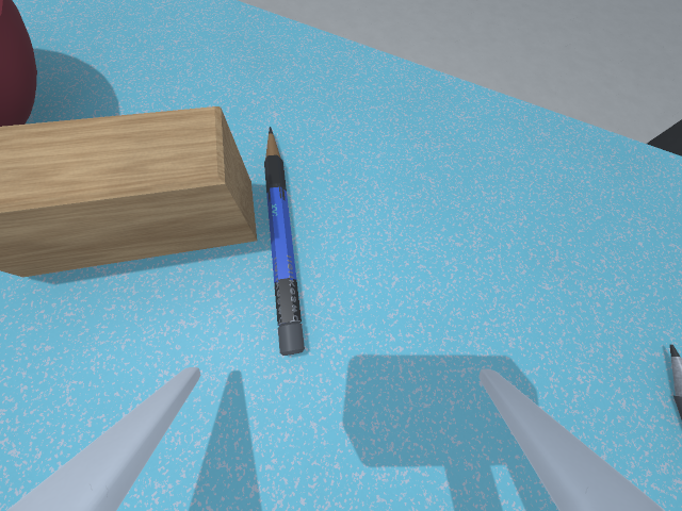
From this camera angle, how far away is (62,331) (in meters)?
0.101

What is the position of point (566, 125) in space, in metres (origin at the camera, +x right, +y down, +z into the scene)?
(0.130, -0.075, 0.155)

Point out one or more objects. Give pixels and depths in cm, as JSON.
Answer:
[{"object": "block", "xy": [120, 190], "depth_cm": 7.5}, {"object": "pencil", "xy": [282, 253], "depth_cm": 10.8}]

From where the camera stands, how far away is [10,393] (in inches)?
3.64

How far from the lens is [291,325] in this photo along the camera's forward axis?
97 mm

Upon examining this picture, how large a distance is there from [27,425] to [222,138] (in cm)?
11.5

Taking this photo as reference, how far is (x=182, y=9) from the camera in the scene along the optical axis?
0.175 meters

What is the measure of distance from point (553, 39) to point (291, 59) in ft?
6.337

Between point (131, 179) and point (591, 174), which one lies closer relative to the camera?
point (131, 179)

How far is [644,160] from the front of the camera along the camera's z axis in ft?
0.487

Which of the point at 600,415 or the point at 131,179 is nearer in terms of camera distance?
the point at 131,179

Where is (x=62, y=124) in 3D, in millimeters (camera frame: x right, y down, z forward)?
(-85, -40, 82)

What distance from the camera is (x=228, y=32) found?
0.169m

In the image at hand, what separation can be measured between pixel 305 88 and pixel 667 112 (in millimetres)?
1933

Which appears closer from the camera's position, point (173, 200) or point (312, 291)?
point (173, 200)

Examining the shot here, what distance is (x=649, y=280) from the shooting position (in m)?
0.122

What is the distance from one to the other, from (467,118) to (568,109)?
4.987ft

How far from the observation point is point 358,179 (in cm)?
13.3
